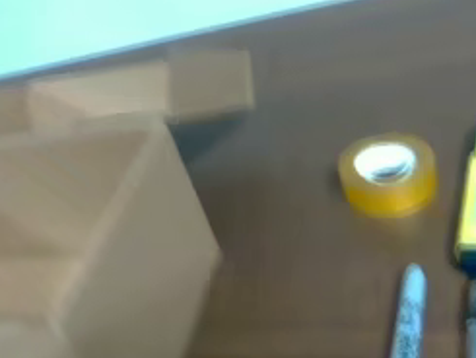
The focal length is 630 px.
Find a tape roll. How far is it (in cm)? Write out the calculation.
Pixel: (389, 176)
Endpoints: (343, 185), (435, 166)
Apparent size = sqrt((435 - 343)**2 + (185 - 166)**2) = 94 px
True size ~ 5.3 cm
Distance from the camera = focal length * true size / apparent size = 630 * 5.3 / 94 = 35.5 cm
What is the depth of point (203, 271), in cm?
37.0
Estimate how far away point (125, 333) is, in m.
0.287
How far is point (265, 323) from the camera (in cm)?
33.8
